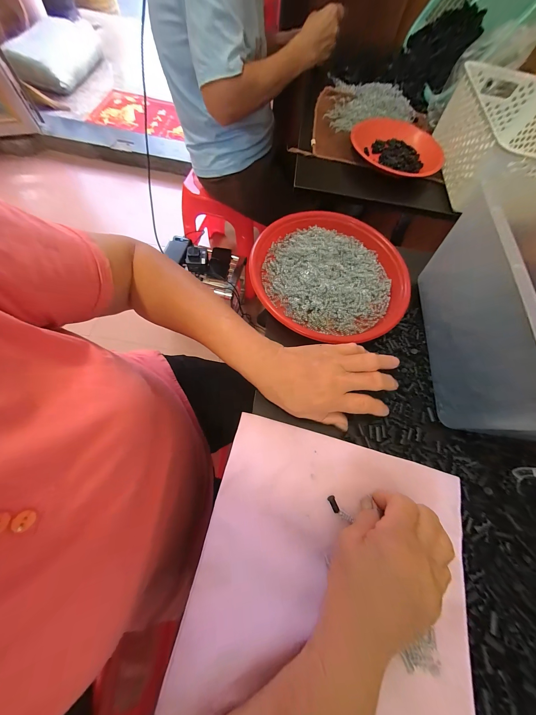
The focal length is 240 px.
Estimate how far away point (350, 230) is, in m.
0.353
